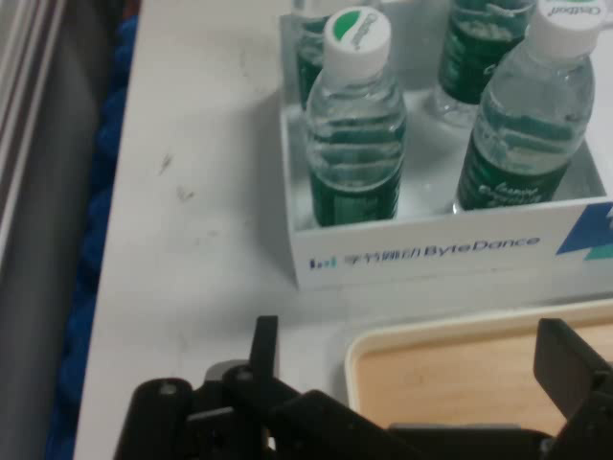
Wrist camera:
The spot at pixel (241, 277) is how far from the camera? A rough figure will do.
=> Its depth is about 43 cm.
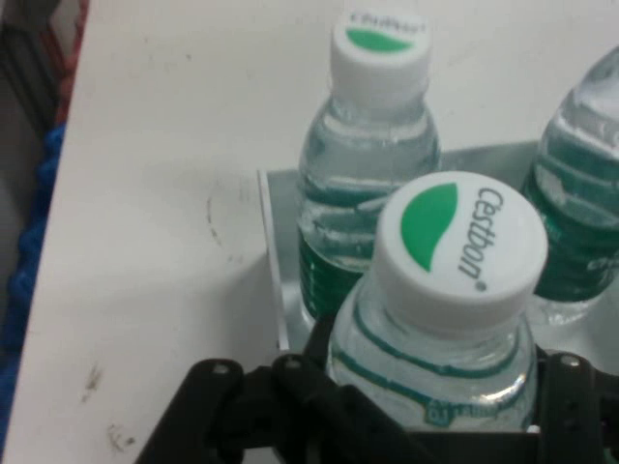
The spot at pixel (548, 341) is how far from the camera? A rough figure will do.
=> Its depth is about 33 cm.
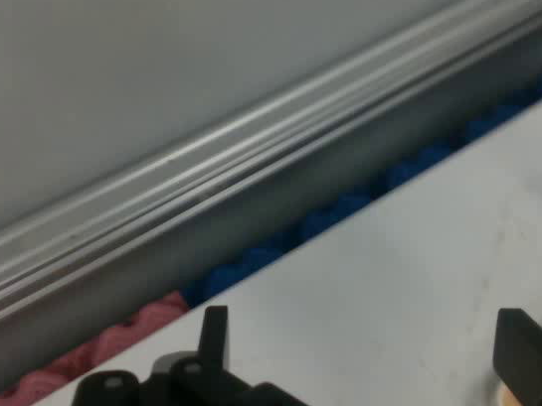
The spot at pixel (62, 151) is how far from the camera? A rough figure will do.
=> Its depth is about 55 cm.
